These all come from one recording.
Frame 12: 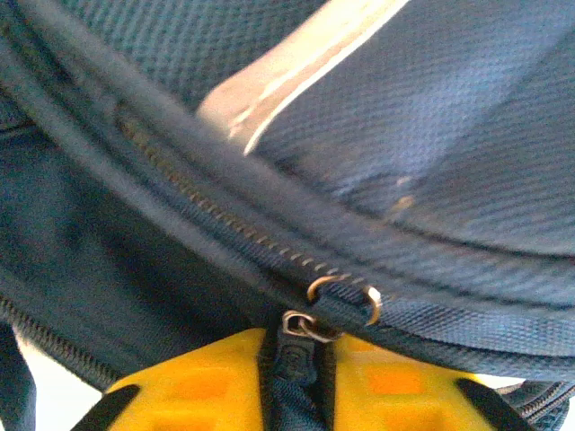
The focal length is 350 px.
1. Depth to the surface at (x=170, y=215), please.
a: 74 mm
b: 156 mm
a
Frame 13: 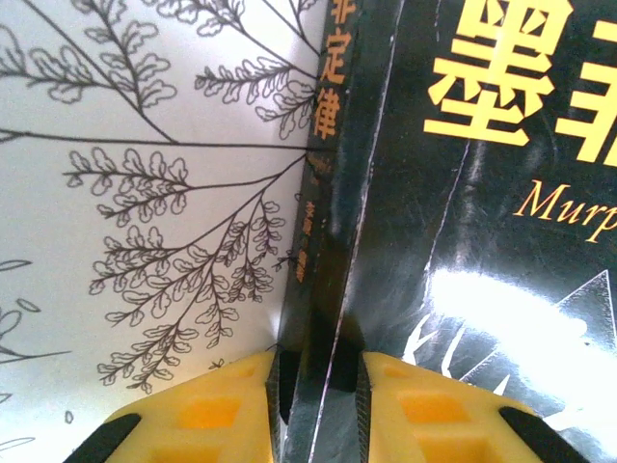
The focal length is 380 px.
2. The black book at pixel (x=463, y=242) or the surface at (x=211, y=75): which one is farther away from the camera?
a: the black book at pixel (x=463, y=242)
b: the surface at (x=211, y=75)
a
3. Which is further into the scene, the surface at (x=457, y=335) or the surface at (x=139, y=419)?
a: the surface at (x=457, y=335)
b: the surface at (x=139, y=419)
a
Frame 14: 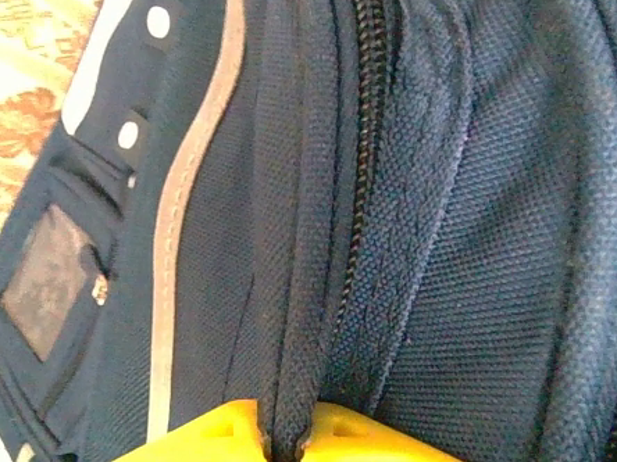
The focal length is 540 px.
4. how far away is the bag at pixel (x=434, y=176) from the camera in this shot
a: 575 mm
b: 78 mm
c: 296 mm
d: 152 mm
b
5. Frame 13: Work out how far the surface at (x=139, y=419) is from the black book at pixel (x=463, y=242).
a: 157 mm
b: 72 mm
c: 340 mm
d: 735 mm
b
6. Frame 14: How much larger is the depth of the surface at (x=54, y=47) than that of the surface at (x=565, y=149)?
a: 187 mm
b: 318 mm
b
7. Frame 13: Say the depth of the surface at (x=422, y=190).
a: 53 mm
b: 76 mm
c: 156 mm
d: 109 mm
b
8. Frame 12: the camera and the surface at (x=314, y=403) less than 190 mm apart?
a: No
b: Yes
b
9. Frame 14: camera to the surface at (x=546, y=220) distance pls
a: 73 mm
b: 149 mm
a
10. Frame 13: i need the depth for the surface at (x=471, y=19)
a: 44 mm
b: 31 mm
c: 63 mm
c
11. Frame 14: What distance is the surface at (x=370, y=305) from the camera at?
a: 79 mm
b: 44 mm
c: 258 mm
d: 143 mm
a
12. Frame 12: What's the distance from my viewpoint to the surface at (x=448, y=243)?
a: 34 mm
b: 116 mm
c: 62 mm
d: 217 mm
c
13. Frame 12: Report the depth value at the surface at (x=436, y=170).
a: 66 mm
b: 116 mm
a
